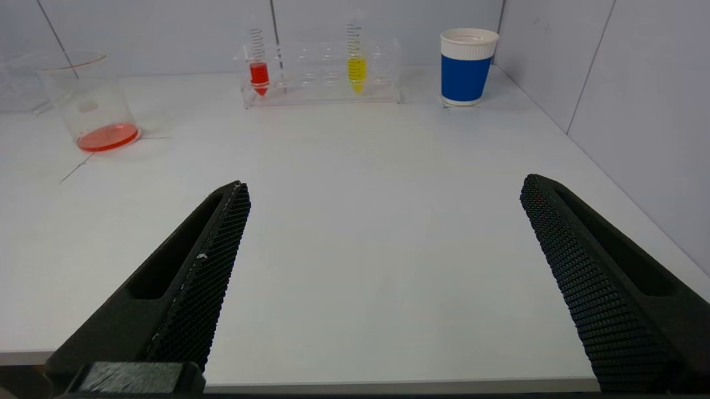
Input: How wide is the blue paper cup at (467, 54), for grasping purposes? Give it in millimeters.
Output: I'd put it at 64 millimetres.
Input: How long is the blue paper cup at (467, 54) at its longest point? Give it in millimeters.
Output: About 108 millimetres, I think.
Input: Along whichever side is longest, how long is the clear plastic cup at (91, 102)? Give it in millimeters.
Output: Best guess, 135 millimetres.
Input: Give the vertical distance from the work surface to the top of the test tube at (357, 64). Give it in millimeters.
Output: Its top is 103 millimetres up.
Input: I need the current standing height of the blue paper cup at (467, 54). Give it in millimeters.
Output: I'd say 91 millimetres.
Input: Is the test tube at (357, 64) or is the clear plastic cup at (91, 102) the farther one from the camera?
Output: The test tube is the farther one.
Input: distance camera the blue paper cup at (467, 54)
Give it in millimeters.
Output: Estimated at 471 millimetres.
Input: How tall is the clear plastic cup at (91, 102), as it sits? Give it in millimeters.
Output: It's 104 millimetres tall.
